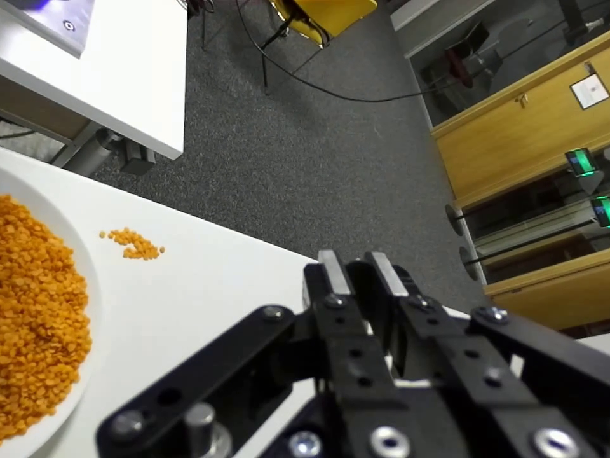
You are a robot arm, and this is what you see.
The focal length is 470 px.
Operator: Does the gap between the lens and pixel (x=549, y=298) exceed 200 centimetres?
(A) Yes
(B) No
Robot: (A)
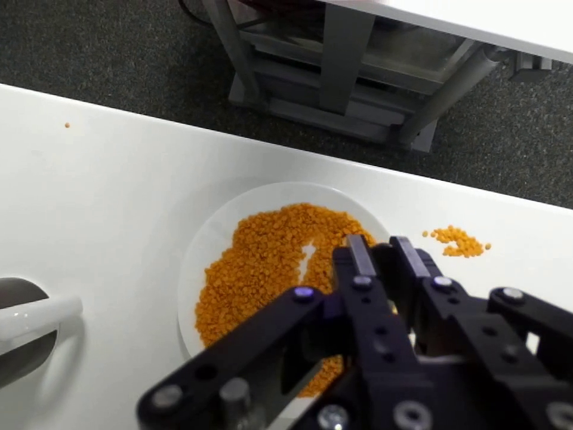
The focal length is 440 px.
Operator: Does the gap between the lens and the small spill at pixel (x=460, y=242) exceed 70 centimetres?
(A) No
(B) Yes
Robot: (A)
